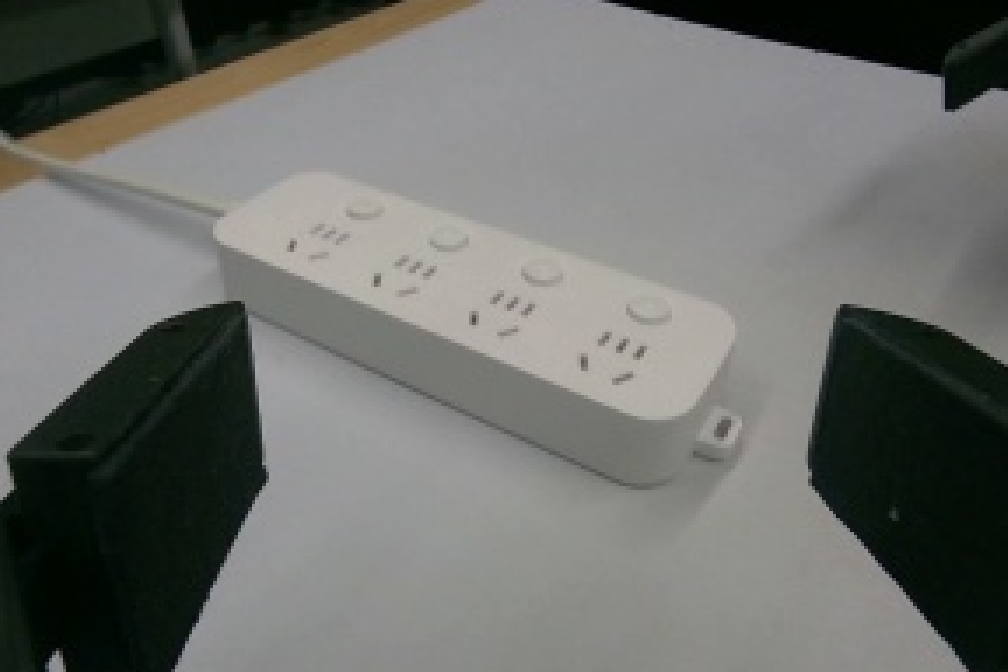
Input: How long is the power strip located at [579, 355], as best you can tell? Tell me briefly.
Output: I'd put the power strip located at [579, 355] at 20.7 cm.
